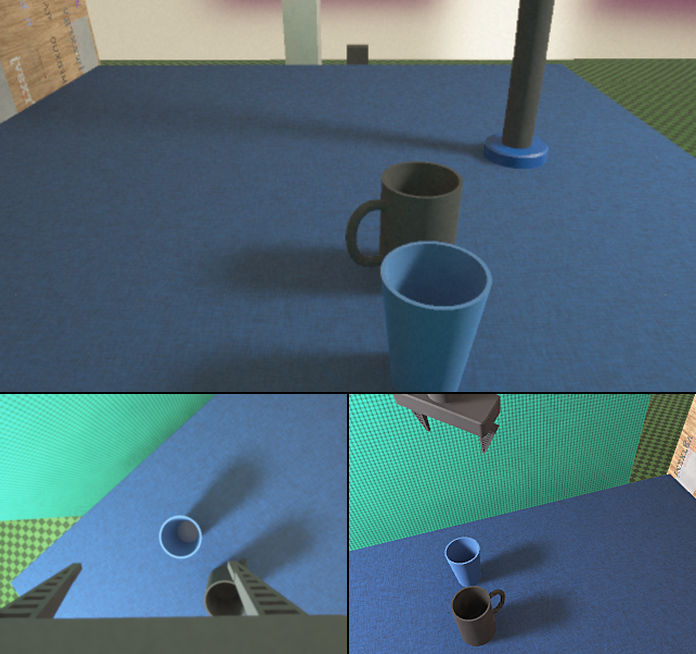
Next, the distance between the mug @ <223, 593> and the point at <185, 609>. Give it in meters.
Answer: 0.090 meters
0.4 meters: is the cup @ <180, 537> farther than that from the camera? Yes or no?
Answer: yes
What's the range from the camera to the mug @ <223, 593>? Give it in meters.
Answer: 0.498 meters
